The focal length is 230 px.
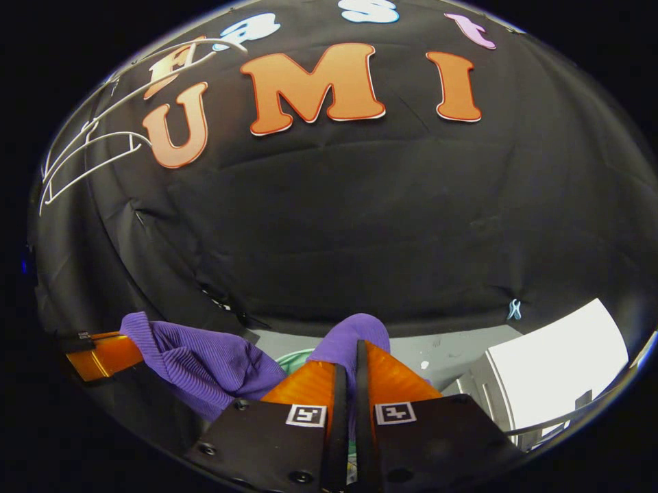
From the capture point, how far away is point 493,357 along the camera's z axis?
30.6 cm

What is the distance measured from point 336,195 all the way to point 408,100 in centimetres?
39.3

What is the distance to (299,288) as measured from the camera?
0.88 meters

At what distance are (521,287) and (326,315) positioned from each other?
105.6 centimetres

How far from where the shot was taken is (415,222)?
67.3 cm

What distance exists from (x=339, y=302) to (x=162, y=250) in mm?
841

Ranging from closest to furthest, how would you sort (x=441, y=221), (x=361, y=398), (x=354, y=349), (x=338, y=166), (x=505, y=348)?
(x=361, y=398)
(x=354, y=349)
(x=505, y=348)
(x=338, y=166)
(x=441, y=221)

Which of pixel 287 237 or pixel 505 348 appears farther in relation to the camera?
pixel 287 237

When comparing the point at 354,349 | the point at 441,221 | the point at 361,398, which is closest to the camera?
the point at 361,398

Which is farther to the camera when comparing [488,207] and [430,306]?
[430,306]

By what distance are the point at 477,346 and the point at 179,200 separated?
1.55m

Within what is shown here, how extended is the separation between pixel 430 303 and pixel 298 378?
3.225 ft

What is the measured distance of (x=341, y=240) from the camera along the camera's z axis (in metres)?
0.73

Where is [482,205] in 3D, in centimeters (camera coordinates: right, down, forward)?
(52.7, -16.6, 61.3)

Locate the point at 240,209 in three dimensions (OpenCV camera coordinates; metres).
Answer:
(-0.290, -0.139, 0.669)

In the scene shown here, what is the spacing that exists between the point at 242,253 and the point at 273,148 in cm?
44.4

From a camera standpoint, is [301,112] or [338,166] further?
[338,166]

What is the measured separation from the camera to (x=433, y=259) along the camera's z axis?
2.493 feet

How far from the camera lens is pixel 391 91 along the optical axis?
17.24 inches

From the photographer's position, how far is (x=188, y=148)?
519mm

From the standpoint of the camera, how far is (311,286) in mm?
873

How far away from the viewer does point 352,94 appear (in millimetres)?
449

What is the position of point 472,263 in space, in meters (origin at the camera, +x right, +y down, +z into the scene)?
(0.583, 0.075, 0.753)
